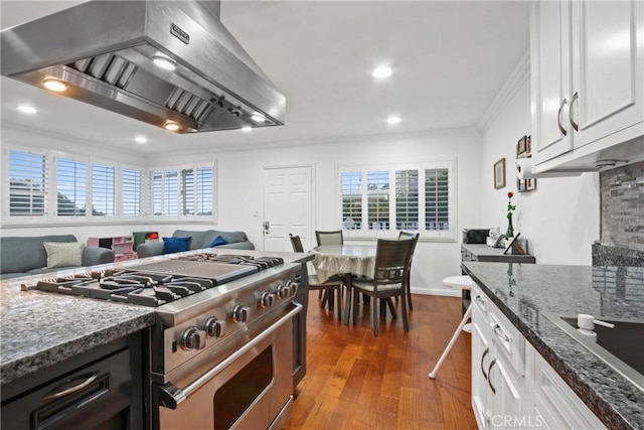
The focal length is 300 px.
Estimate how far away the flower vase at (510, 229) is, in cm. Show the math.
Endpoints: (510, 218), (509, 237)
Actual span ≈ 18.9 cm
Span in pixels = √((510 - 509)² + (237 - 218)²) = 19 px
Depth = focal length · actual span / span in pixels = 300 · 18.9 / 19 = 298.4 cm
